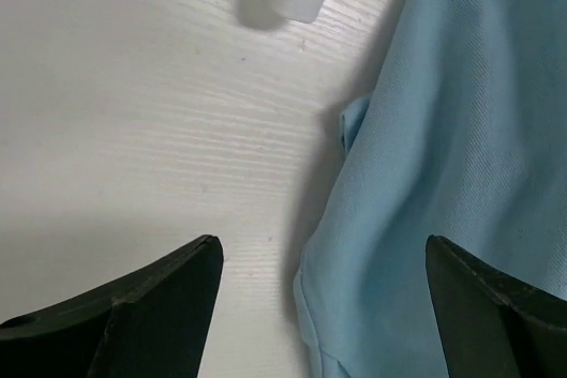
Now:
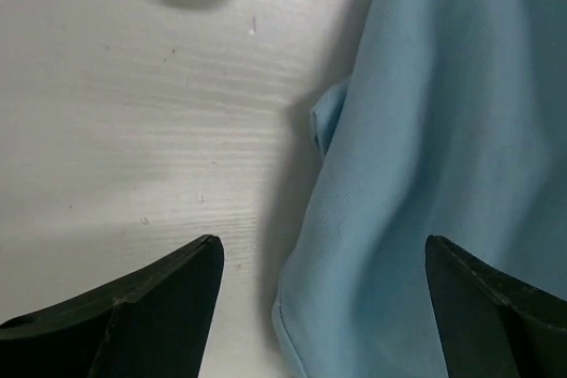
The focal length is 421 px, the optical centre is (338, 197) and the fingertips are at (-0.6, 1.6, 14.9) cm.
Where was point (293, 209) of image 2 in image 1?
[318, 196]
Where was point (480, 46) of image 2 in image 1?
[475, 74]
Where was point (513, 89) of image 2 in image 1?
[500, 107]
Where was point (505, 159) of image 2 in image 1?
[491, 160]
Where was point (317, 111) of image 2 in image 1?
[346, 115]
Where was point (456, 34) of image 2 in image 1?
[456, 64]
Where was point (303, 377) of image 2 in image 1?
[315, 342]
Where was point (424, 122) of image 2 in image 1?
[429, 131]
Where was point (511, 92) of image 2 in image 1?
[498, 109]
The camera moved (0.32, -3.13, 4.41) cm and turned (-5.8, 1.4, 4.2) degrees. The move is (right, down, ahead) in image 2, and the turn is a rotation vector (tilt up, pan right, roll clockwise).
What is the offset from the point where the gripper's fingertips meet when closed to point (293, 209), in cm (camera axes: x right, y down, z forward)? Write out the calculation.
In image 1: (318, 196)
Lens distortion: small
With the camera's turn undone = (318, 196) rotated by (5.8, -1.4, -4.2) degrees = (306, 155)
Disparity in y = 155 - 209 = -54 px
Pixels from centre = 155 - 197 = -42 px
Depth = (focal length × move down - pixels from centre × move ahead) / disparity = (421 × (-3.13) - (-42) × 4.41) / (-54) = (-1317.73 - (-185.22)) / (-54) = -1132.51 / (-54) = 21.0 cm
Right of the camera = (x - centre x) × depth / focal length = (293 - 338) × 21.0 / 421 = -2.2 cm
Down from the camera = (y - centre y) × depth / focal length = (209 - 197) × 21.0 / 421 = 0.6 cm
From the fingertips = (right, down, depth) - fingertips = (-2.2, 0.6, 21.0) - (-0.6, 1.6, 14.9) = (-1.6, -1.0, 6.1) cm
Between the fingers? no
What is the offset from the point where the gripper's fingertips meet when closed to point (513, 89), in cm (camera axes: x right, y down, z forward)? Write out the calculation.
In image 1: (500, 107)
Lens distortion: small
With the camera's turn undone = (500, 107) rotated by (5.8, -1.4, -4.2) degrees = (484, 51)
Disparity in y = 51 - 89 = -38 px
Pixels from centre = 51 - 197 = -146 px
Depth = (focal length × move down - pixels from centre × move ahead) / disparity = (421 × (-3.13) - (-146) × 4.41) / (-38) = (-1317.73 - (-643.86)) / (-38) = -673.87 / (-38) = 17.7 cm
Right of the camera = (x - centre x) × depth / focal length = (513 - 338) × 17.7 / 421 = 7.4 cm
Down from the camera = (y - centre y) × depth / focal length = (89 - 197) × 17.7 / 421 = -4.5 cm
From the fingertips = (right, down, depth) - fingertips = (7.4, -4.5, 17.7) - (-0.6, 1.6, 14.9) = (8.0, -6.1, 2.8) cm
Between the fingers? no
